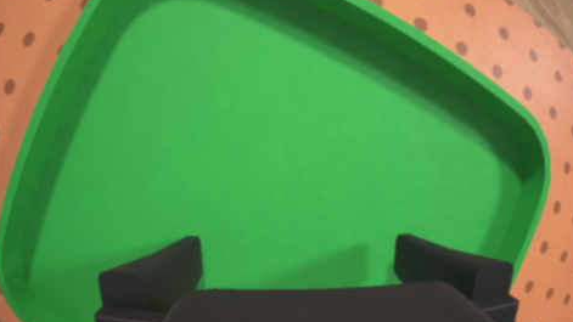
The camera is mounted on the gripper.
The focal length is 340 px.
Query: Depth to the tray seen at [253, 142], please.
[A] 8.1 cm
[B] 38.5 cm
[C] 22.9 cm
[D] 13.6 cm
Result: [D]
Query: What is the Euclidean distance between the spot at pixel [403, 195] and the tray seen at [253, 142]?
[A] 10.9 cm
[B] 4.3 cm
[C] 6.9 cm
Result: [C]
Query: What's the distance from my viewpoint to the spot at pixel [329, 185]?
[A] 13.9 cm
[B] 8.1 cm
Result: [A]
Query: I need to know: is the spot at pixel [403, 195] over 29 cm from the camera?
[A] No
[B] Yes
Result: [A]
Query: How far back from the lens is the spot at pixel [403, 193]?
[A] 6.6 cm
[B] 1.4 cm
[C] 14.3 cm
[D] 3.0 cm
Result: [C]
